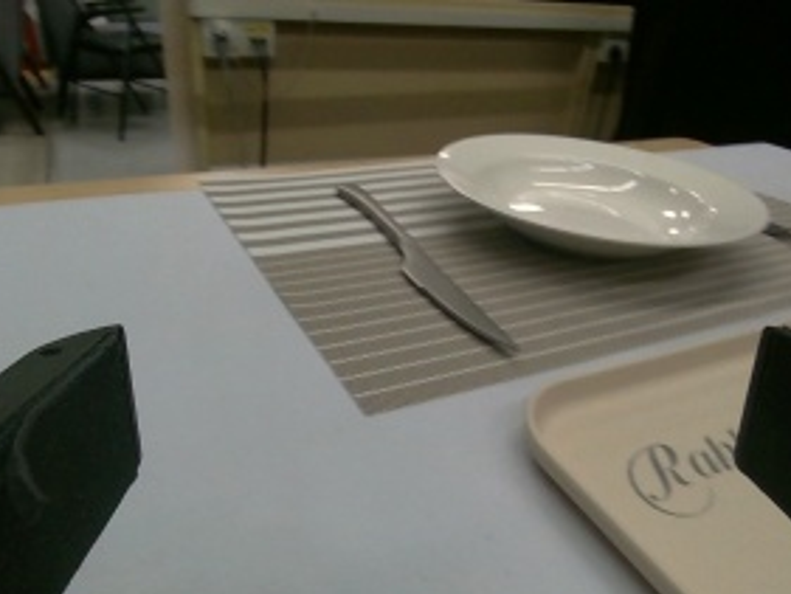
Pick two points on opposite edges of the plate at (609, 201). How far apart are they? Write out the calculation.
Physical span ≈ 19.7 cm
Edges: (440, 172), (765, 226)
Span in pixels = sqrt((765 - 440)^2 + (226 - 172)^2) = 329 px
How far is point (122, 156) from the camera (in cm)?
270.4
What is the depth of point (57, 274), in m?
0.320
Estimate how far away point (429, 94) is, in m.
1.742
